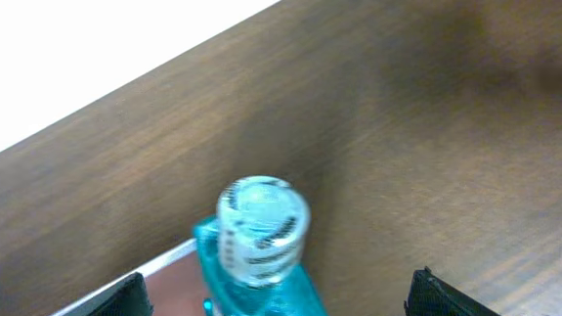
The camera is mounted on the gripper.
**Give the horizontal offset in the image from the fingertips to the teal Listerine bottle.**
left 0.006 m

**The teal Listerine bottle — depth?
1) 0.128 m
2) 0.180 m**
1

